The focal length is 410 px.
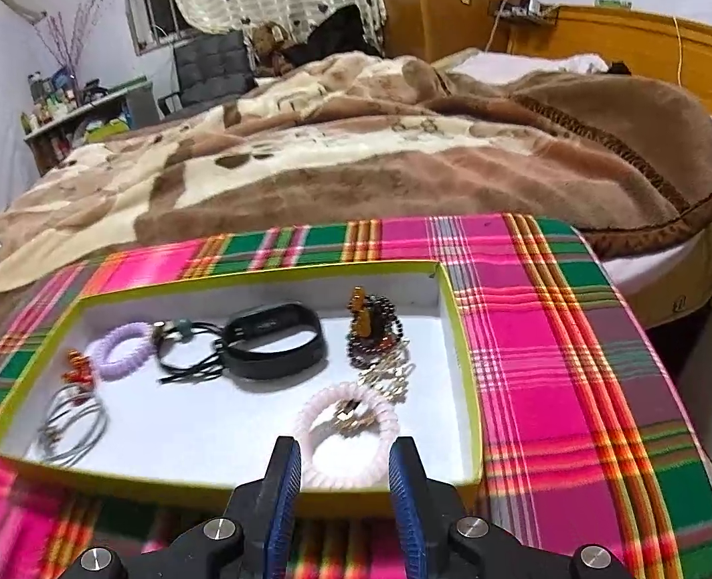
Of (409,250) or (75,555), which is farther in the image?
(409,250)

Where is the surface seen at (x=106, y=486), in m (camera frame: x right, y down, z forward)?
(-0.122, 0.092, 0.157)

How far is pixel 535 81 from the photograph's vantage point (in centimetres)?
85.9

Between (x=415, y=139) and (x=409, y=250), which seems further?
(x=415, y=139)

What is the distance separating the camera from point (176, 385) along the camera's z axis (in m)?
0.232

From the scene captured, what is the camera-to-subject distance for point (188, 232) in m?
0.562

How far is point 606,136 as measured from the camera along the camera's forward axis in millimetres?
630

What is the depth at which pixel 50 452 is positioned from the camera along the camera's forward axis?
193 mm

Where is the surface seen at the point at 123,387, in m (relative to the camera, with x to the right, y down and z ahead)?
(-0.154, 0.061, 0.236)

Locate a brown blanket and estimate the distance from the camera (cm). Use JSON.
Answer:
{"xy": [379, 152], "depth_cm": 70.5}

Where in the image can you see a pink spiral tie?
[346,444]

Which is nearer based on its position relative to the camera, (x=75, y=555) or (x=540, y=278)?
(x=75, y=555)

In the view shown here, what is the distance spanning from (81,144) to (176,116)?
60.9cm

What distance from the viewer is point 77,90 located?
1.929m

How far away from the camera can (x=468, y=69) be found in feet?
4.598

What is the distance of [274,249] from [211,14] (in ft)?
7.921

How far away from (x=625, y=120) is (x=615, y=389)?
2.172 ft

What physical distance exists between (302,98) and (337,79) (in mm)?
142

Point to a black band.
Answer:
[274,339]

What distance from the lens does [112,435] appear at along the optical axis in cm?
20.4
